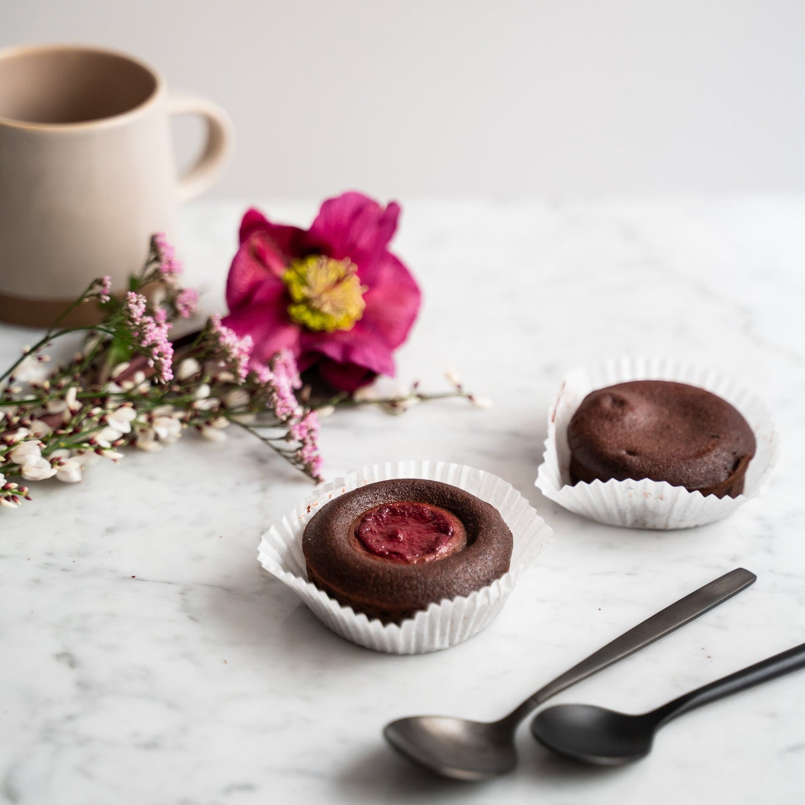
So which is further, the white paper cupcake liner at (436,615) or the plain chocolate cake at (661,438)?
the plain chocolate cake

The white paper cupcake liner at (436,615): how long?
0.084 m

How far apart, point to point, are the spoon handle at (642,635) and the white paper cupcake liner at (436,615)?
0.062 m

